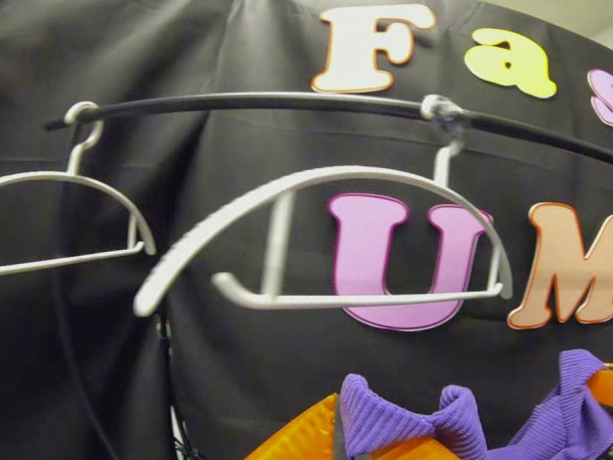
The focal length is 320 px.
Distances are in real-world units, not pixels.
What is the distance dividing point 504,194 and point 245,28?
0.772m

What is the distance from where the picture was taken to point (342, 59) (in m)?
0.619

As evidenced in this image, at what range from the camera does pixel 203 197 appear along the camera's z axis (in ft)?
2.014

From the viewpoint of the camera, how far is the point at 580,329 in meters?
0.470

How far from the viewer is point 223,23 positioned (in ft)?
2.095

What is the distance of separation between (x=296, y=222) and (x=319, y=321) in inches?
8.66

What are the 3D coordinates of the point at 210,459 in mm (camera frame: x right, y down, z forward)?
(-282, 666, 599)

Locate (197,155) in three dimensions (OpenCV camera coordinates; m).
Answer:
(-0.227, -0.173, 0.614)

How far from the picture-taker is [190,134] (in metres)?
0.587

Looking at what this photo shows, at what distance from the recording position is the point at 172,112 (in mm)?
253

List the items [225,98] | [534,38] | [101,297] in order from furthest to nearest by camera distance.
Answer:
[534,38]
[101,297]
[225,98]

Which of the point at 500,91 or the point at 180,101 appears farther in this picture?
the point at 500,91

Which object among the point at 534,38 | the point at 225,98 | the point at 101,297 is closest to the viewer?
the point at 225,98

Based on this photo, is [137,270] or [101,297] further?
[137,270]

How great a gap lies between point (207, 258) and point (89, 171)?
11.96 inches

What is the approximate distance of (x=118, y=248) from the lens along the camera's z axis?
19.20 inches

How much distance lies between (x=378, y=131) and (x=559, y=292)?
20.52 inches

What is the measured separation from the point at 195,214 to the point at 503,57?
80.6cm

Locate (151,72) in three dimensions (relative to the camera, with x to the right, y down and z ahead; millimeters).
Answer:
(-305, -342, 486)

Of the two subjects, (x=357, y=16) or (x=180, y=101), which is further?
(x=357, y=16)

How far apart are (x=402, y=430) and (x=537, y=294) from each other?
572 mm

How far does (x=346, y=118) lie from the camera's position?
60.6 centimetres

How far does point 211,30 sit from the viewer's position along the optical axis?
606 mm
